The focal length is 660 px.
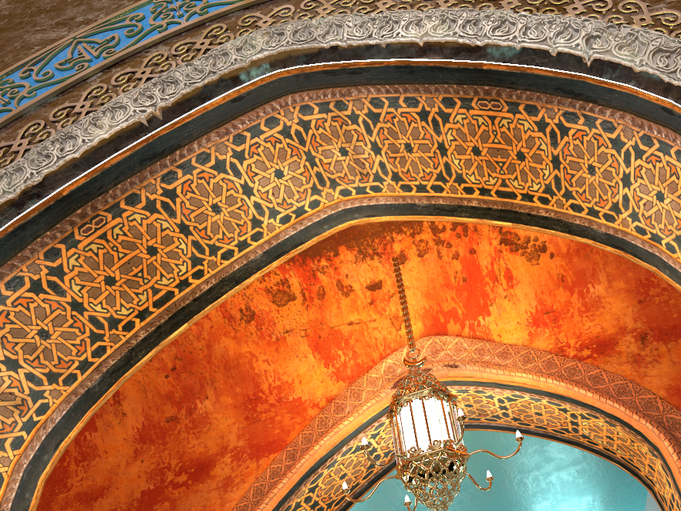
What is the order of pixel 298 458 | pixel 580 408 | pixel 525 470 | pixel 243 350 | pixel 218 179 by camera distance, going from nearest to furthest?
pixel 218 179 → pixel 580 408 → pixel 298 458 → pixel 243 350 → pixel 525 470

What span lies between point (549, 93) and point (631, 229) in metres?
0.87

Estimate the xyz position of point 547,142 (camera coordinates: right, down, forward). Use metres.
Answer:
(1.01, -0.57, 3.22)

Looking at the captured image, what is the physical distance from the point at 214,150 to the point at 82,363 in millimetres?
1336

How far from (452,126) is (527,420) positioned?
140 inches

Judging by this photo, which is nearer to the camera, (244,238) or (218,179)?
(218,179)

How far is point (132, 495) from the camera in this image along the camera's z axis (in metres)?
6.06

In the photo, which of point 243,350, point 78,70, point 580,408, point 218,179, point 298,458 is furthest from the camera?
point 243,350

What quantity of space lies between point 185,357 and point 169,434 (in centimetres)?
71

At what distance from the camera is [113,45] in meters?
4.14

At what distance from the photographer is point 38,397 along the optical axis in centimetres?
375

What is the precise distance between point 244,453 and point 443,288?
2.23 meters

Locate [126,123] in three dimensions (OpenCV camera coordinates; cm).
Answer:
(-96, -60, 343)

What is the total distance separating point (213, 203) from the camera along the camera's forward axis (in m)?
3.86

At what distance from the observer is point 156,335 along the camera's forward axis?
4.11 meters

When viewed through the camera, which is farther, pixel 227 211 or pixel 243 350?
pixel 243 350

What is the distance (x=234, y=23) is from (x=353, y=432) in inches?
135

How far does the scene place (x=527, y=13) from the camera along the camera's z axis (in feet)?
9.99

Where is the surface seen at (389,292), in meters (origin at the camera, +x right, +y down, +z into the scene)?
(0.43, 0.33, 5.91)

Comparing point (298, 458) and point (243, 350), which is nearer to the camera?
point (298, 458)

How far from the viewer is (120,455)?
249 inches

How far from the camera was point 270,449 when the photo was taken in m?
5.88

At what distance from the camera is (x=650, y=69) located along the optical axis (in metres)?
2.53
